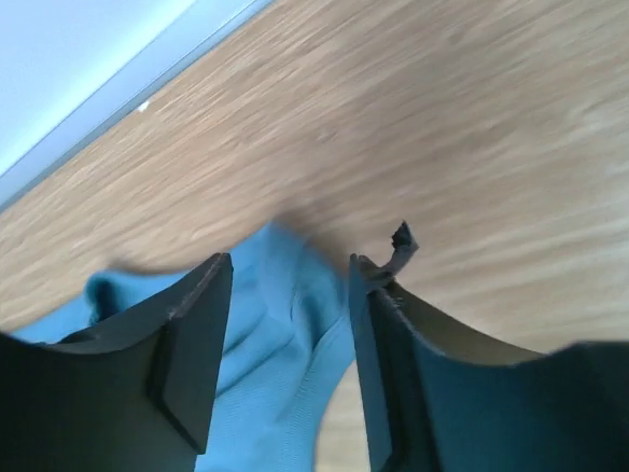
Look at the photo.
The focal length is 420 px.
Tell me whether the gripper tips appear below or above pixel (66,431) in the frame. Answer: Above.
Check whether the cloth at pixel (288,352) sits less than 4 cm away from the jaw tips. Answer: No.
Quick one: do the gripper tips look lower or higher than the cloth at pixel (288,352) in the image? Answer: Higher.
